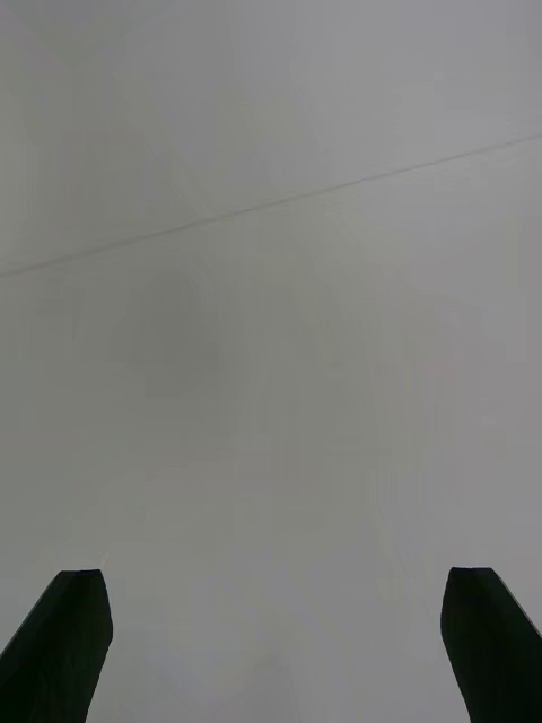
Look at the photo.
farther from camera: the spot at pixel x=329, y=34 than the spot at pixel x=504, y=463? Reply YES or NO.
YES.

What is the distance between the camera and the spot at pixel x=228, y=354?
Looking through the camera, the spot at pixel x=228, y=354 is about 0.272 m away.

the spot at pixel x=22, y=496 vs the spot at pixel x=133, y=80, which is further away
As for the spot at pixel x=22, y=496 and the spot at pixel x=133, y=80, the farther away is the spot at pixel x=133, y=80.

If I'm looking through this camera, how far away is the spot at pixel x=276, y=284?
In camera coordinates, the spot at pixel x=276, y=284 has a depth of 0.276 m.

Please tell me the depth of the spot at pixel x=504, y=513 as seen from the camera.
From the viewpoint of this photo, the spot at pixel x=504, y=513 is 0.238 m away.

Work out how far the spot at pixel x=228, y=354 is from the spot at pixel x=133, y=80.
The distance of the spot at pixel x=228, y=354 from the spot at pixel x=133, y=80 is about 0.215 m.

